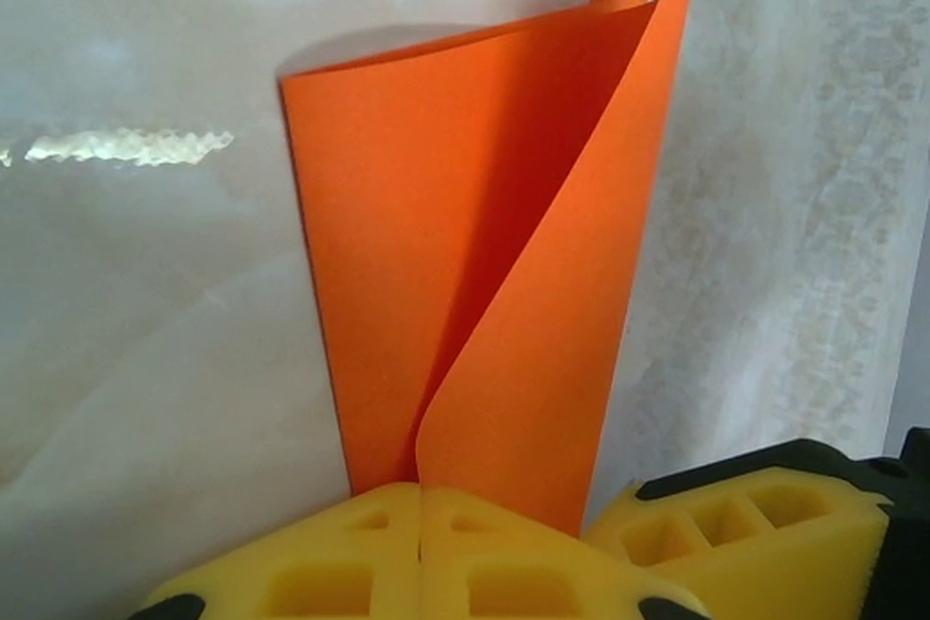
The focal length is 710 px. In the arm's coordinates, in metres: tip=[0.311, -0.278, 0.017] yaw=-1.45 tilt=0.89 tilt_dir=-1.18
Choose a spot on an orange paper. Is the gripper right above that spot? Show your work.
Orange paper: at (481, 241)
Going straight down, the gripper lands at: (391, 506)
Error right in the image: about 0.012 m
Error up in the image: about 0.036 m
Image right, in the arm's axes = (cos(yaw), sin(yaw)) = (cos(-1.45), sin(-1.45)) = (0.121, -0.993)
Image up, in the arm's axes = (-sin(yaw), cos(yaw)) = (0.993, 0.121)
Move = error right * image right + error up * image up = 0.012 * (0.121, -0.993) + 0.036 * (0.993, 0.121) = (0.037, -0.008) m
New position = tip + move = (0.311, -0.278) + (0.037, -0.008) = (0.348, -0.286) m
Distance to move = sqrt(0.037^2 + (-0.008)^2) = 0.038 m
Lined up (within 0.02 m)? 0.038 >= 0.02, so no
